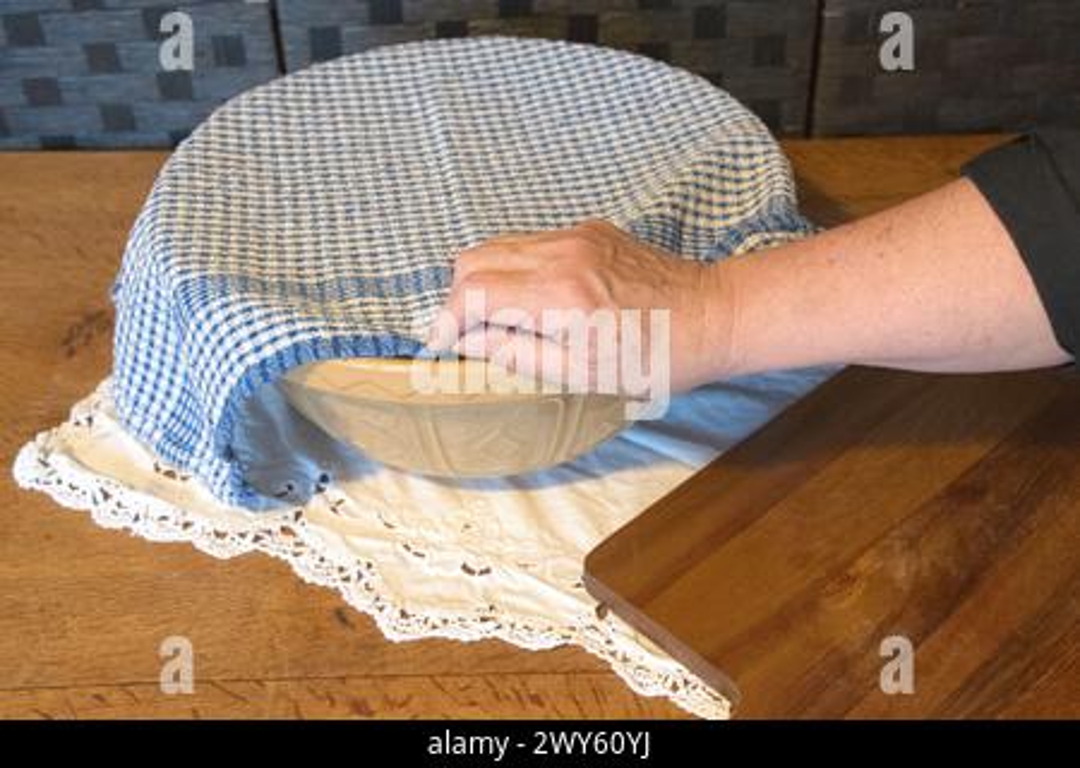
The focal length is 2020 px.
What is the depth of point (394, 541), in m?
0.856
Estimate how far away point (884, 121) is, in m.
1.142
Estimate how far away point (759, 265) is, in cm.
79.9
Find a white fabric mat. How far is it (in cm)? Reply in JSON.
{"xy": [440, 529], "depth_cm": 86.1}
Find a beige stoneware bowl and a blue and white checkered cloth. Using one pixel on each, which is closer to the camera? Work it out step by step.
Beige stoneware bowl: at (450, 416), depth ≈ 79.7 cm
Blue and white checkered cloth: at (397, 217), depth ≈ 89.7 cm
Depths: 79.7 < 89.7
Closer: beige stoneware bowl
